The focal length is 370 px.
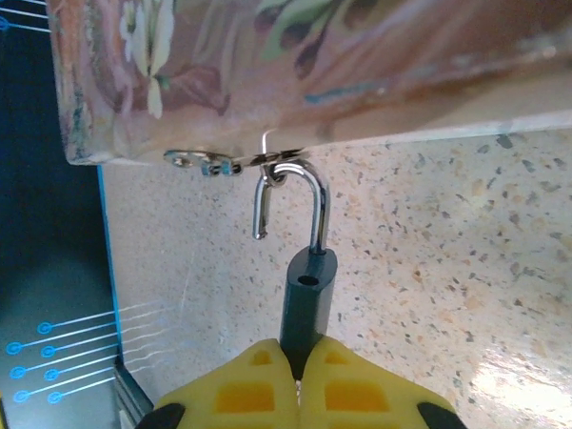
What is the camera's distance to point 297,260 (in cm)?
8.9

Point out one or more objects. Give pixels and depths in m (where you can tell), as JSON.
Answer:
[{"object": "padlock", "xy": [306, 293], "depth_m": 0.079}, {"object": "box", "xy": [368, 56]}]

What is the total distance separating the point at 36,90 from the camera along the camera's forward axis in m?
0.54

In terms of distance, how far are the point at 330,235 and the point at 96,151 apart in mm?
97

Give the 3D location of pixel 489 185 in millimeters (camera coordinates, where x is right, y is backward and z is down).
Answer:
(59, -107, -8)

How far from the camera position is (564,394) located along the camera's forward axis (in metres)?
0.10

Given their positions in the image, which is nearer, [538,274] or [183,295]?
[538,274]

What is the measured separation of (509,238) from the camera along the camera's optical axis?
0.10 m

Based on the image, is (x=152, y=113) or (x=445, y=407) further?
(x=152, y=113)

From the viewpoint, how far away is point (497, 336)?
0.11 meters

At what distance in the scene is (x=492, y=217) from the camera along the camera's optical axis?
4.21 inches

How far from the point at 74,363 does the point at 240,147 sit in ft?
2.11

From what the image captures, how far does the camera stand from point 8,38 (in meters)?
0.52

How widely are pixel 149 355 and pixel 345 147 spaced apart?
383 millimetres

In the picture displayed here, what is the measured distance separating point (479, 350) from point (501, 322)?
13 millimetres

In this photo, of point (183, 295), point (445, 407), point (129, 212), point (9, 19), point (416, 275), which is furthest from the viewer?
point (9, 19)

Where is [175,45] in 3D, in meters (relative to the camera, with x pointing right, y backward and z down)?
(-0.024, -0.082, -0.037)

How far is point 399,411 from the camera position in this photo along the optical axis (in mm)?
59
